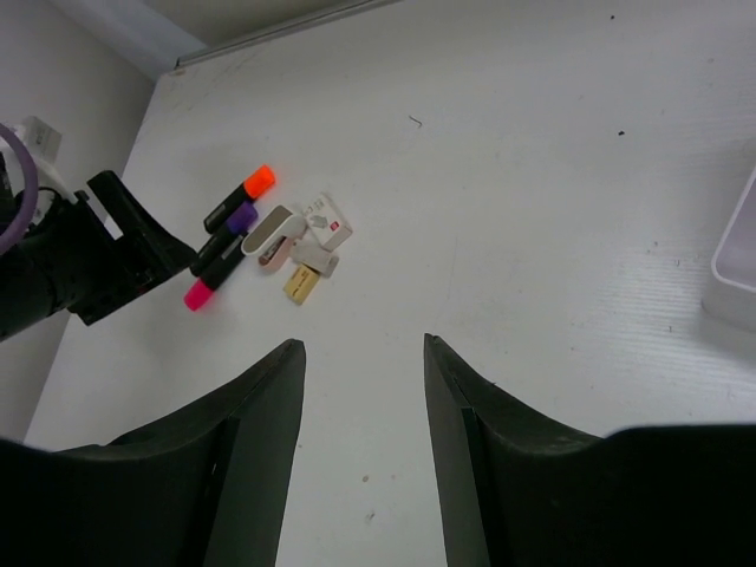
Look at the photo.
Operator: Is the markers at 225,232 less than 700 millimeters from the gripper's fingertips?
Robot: yes
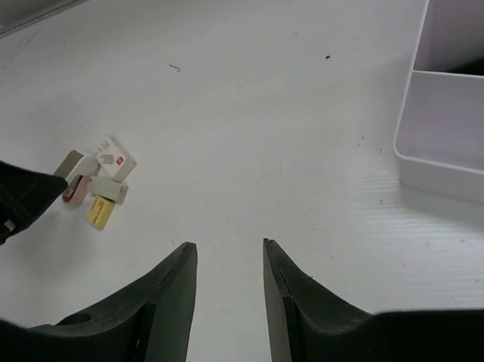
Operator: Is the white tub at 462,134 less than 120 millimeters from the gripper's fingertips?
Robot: no
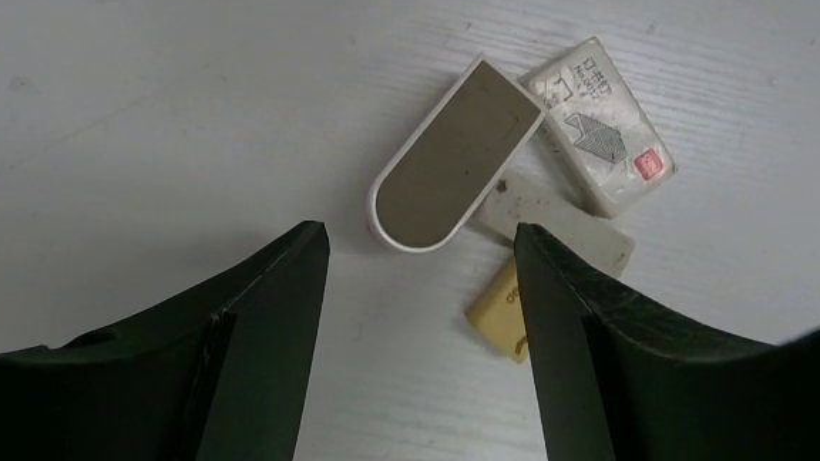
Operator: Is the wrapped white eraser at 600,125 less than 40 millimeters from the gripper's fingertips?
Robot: no
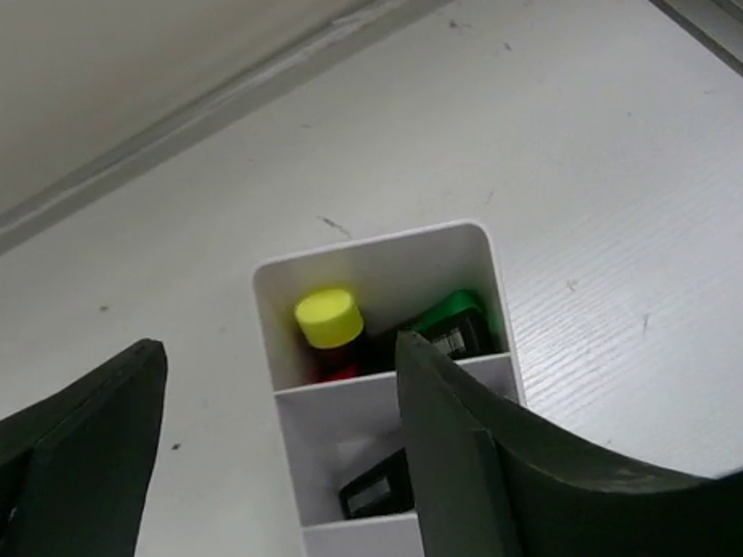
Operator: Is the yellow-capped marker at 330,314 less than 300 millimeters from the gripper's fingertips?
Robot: yes
